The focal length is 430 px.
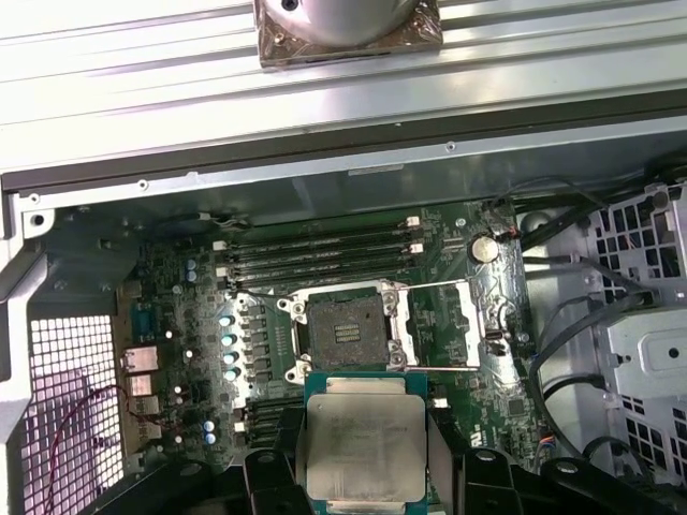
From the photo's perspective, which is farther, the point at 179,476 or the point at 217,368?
the point at 217,368

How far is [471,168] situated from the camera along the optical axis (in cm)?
24.0

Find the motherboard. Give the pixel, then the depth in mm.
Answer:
(177, 315), 333 mm

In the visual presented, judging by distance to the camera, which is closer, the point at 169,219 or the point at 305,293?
the point at 169,219

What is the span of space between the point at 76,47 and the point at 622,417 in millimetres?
550

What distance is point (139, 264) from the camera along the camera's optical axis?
332mm

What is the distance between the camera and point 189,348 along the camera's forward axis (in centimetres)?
33.0

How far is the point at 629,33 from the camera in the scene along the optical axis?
35.6cm

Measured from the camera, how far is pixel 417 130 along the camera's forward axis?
0.618ft

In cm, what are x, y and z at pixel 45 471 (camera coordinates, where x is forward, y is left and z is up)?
(21.9, 15.4, -10.9)

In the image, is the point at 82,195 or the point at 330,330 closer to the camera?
the point at 82,195

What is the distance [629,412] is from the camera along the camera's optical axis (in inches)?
12.61

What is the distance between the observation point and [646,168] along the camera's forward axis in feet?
0.966

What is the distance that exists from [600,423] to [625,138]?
0.246 metres

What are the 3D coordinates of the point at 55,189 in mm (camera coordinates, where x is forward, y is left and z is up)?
(190, 129, 33)

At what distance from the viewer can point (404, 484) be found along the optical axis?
0.152m

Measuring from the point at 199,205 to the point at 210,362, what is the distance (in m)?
0.128

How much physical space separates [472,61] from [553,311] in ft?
0.727
